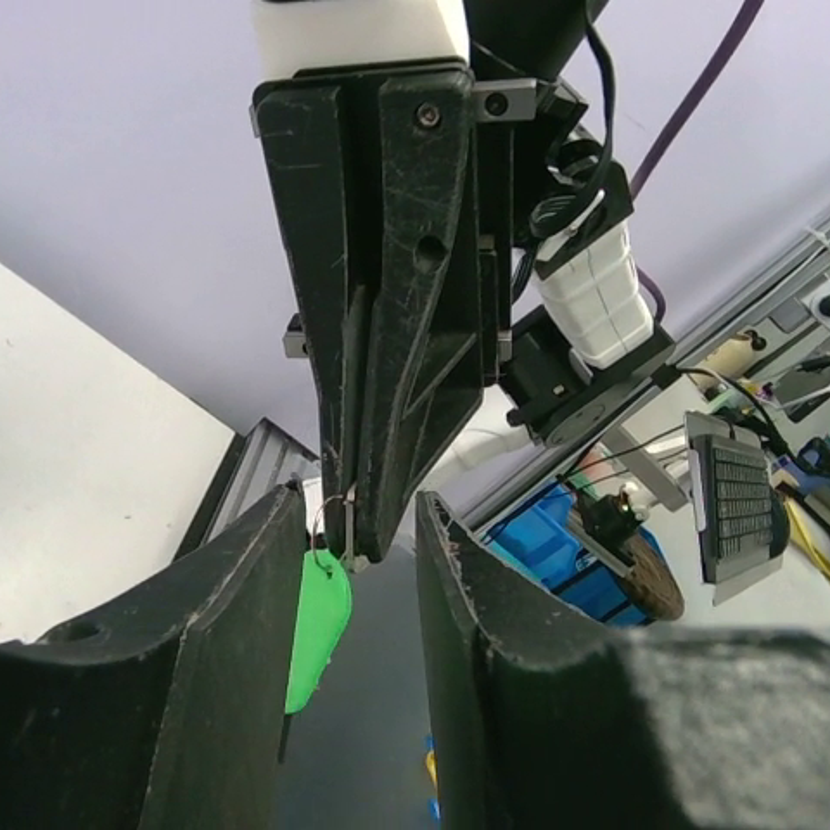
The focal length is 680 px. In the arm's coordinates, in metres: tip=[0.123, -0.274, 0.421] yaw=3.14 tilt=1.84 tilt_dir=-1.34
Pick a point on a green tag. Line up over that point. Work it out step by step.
Green tag: pixel (325, 587)
Going straight down, the gripper lands: below the image
Error right in the image ~ 0.013 m
Error up in the image ~ 0.004 m
Image right, in the arm's axes = (cos(yaw), sin(yaw)) = (cos(3.14), sin(3.14)) = (-1.000, 0.002)
Image up, in the arm's axes = (-sin(yaw), cos(yaw)) = (-0.002, -1.000)
Move = error right * image right + error up * image up = 0.013 * (-1.000, 0.002) + 0.004 * (-0.002, -1.000) = (-0.013, -0.004) m
Goal = tip + move = (0.123, -0.274) + (-0.013, -0.004) = (0.110, -0.278) m
Length of the move = sqrt((-0.013)**2 + (-0.004)**2) = 0.014 m
Lined up to begin with (within 0.02 m)? 0.014 < 0.02, so yes
